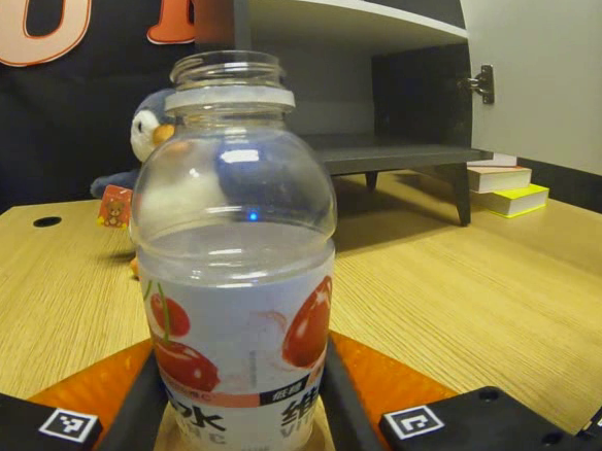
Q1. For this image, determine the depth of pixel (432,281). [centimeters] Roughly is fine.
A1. The estimated depth of pixel (432,281) from the camera is 34 cm.

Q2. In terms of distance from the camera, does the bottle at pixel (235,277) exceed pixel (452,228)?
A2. No

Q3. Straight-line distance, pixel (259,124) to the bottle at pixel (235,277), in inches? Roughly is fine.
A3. The estimated distance from the bottle at pixel (235,277) to pixel (259,124) is 2 in.

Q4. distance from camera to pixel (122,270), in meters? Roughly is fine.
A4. The range from the camera to pixel (122,270) is 0.35 m.

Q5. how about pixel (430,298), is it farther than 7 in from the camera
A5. Yes

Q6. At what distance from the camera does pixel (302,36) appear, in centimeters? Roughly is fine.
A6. Pixel (302,36) appears at a camera distance of 42 cm.

